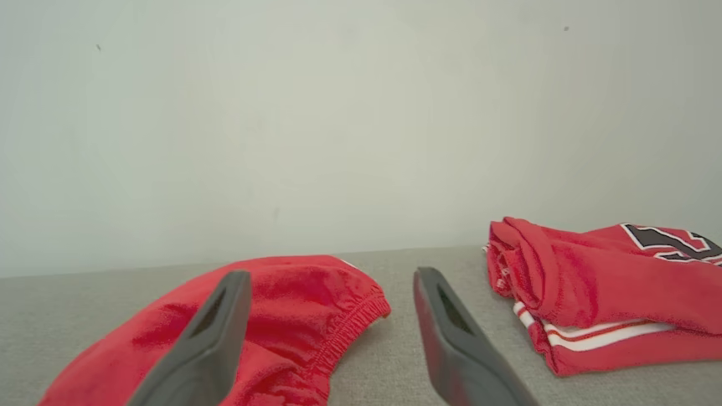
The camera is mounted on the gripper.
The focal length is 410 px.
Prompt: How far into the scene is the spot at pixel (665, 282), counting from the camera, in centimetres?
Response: Close to 28.3 cm.

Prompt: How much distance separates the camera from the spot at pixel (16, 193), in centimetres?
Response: Estimated at 59.8 cm.

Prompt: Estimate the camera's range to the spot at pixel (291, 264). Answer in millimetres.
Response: 273 mm or so.

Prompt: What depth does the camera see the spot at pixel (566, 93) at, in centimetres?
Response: That's 53.2 cm.

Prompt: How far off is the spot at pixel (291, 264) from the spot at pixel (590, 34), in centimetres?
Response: It's about 45.6 cm.

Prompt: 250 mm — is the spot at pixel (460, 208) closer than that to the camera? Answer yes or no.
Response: no

